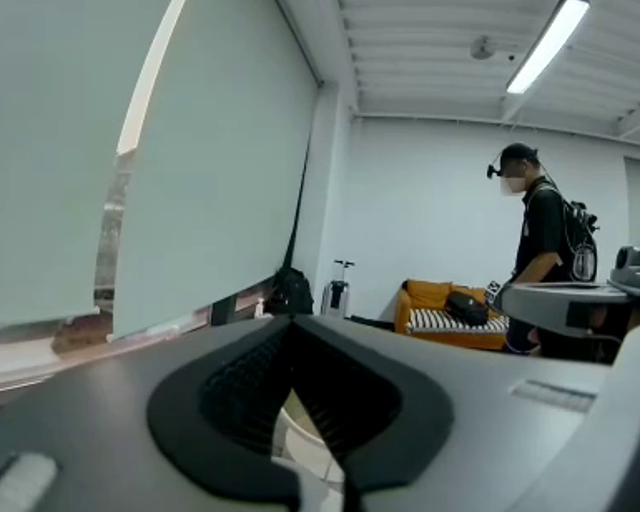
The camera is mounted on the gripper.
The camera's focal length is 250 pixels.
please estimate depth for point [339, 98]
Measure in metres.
2.219 metres
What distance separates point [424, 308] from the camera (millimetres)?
2841 millimetres
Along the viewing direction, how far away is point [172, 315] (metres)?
0.901 metres
